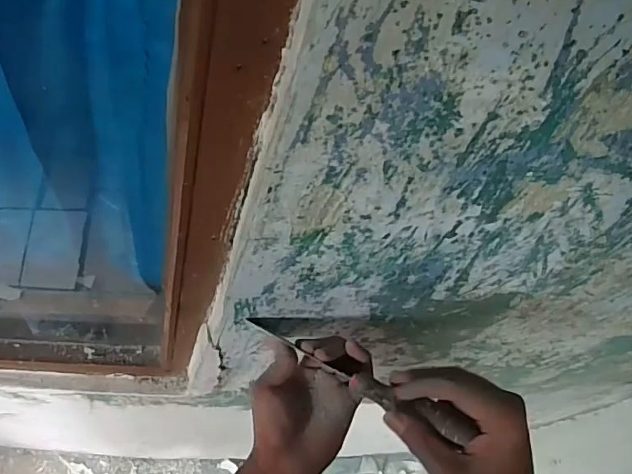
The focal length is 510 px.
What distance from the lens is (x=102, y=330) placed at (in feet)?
1.862

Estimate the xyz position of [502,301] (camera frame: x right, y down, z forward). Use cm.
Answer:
(16.4, 5.1, 42.0)

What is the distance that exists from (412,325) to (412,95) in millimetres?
285

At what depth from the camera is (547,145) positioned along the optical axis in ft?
0.794

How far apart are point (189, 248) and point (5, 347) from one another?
369 millimetres

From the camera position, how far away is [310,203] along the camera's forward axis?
270mm

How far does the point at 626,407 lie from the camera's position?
3.671 ft

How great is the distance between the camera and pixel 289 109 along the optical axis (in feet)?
0.688

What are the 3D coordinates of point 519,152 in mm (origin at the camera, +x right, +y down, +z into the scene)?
(105, -45, 245)

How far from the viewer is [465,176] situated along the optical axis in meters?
0.260

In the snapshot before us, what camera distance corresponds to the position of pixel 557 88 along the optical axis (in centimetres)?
20.7

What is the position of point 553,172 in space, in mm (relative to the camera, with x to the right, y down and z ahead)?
(134, -38, 262)

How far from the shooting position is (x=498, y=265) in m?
0.359

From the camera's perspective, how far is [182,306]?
416 millimetres
